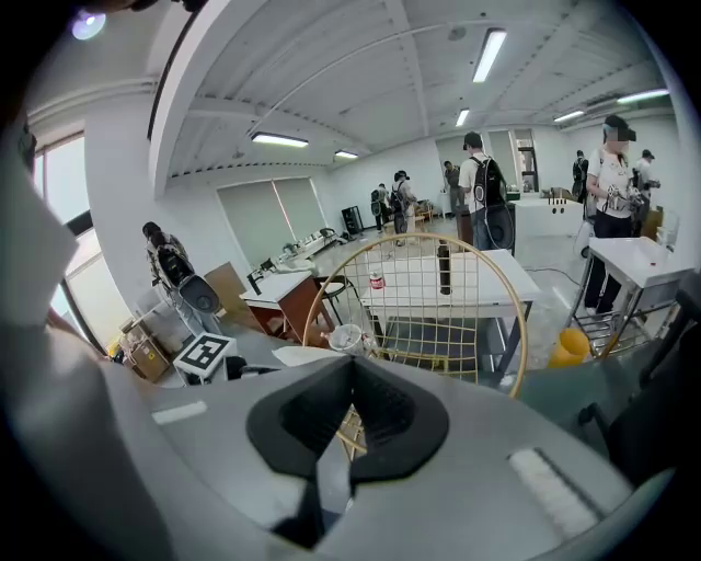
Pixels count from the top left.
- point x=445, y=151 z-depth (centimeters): 372
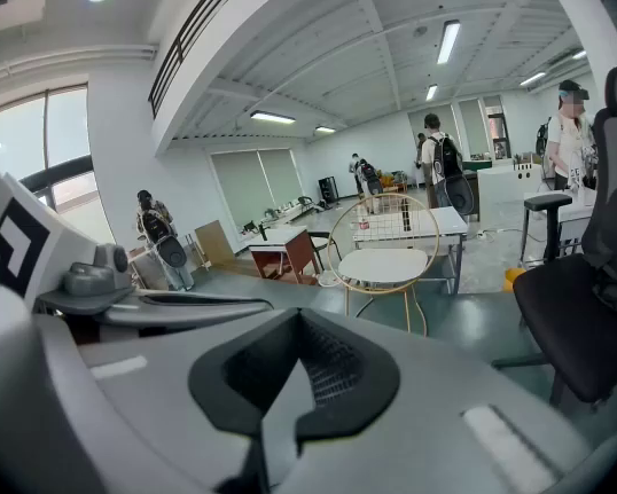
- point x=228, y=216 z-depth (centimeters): 358
